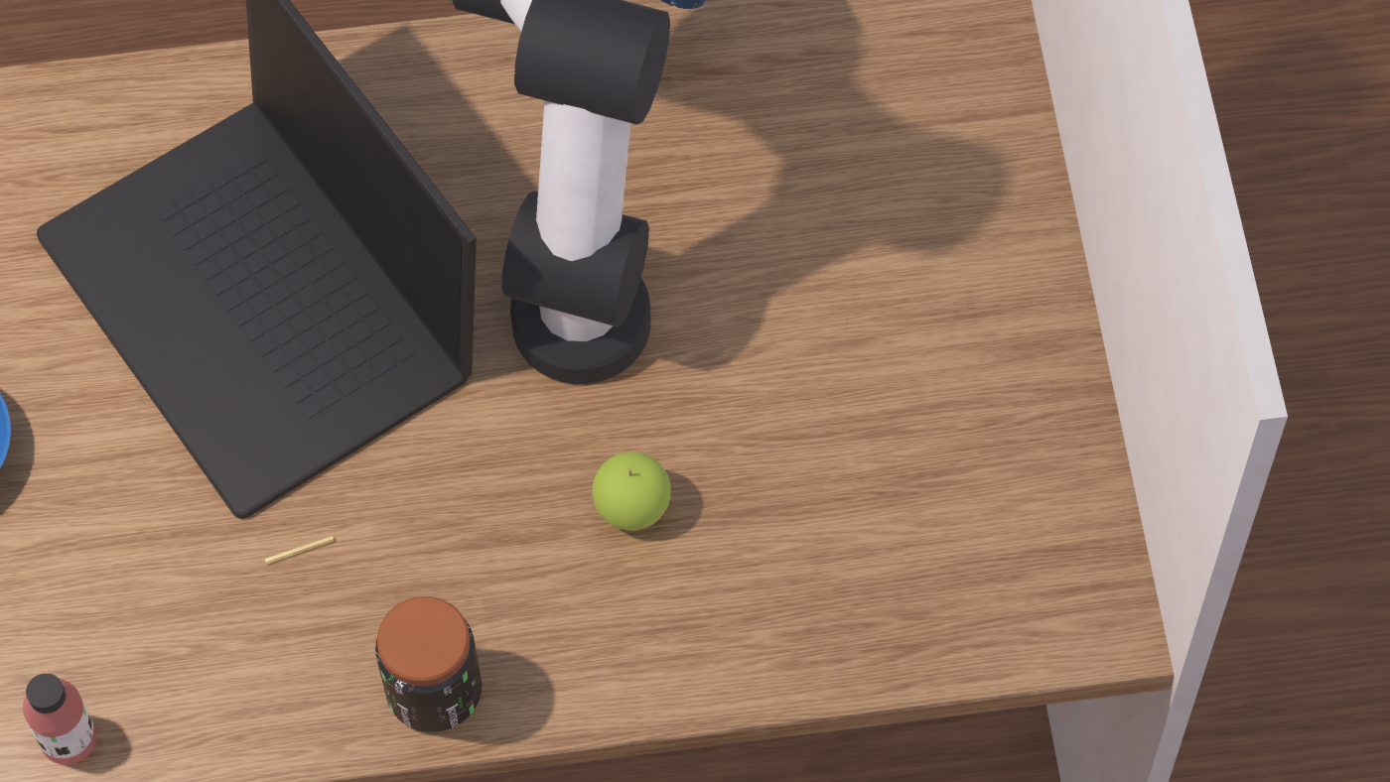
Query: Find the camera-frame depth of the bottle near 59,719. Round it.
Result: The depth is 9 feet.
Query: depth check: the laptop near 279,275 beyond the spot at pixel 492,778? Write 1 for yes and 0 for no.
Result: 0
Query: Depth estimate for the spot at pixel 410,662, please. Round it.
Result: Somewhere near 9 feet.
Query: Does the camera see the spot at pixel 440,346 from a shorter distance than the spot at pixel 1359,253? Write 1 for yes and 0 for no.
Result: 1
